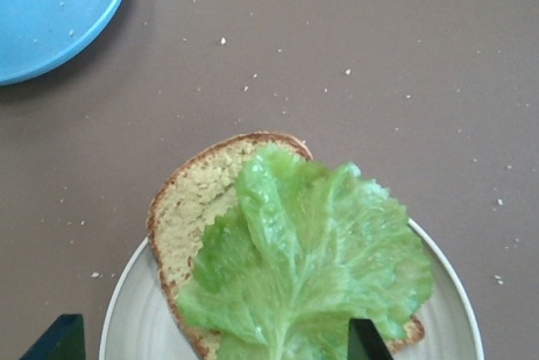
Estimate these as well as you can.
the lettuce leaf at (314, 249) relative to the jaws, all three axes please Estimate: 4.4 centimeters to the right, 1.0 centimeters up and 6.2 centimeters forward.
